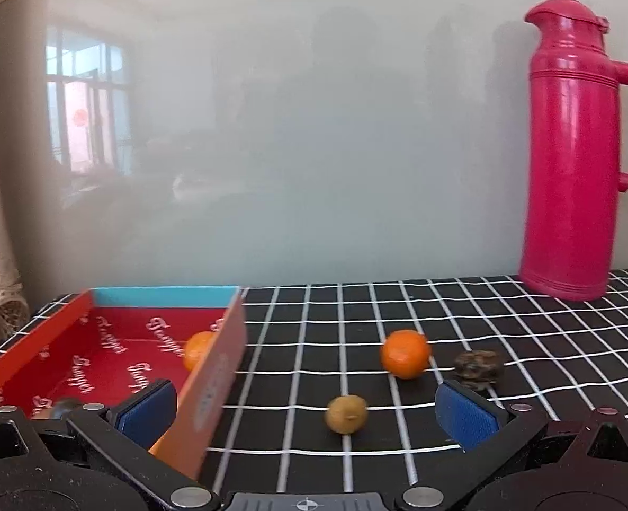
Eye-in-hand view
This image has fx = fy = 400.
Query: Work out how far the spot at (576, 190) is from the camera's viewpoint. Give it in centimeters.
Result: around 39.8 cm
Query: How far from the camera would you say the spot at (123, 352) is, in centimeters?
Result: around 34.7 cm
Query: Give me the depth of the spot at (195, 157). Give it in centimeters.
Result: around 51.0 cm
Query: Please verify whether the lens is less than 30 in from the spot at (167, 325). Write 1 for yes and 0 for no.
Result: 1
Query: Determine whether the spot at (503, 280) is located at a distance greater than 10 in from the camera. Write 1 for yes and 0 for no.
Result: 1
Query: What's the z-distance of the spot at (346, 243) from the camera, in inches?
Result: around 21.1 in
